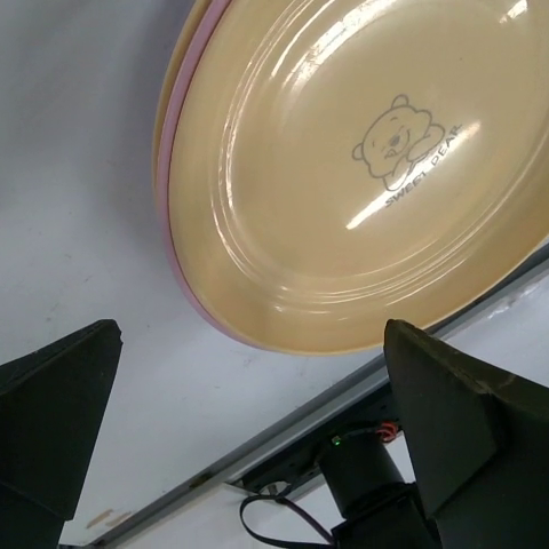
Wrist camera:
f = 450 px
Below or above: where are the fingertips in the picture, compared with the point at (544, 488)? above
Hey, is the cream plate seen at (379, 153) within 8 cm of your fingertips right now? no
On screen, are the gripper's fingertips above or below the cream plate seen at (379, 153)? below
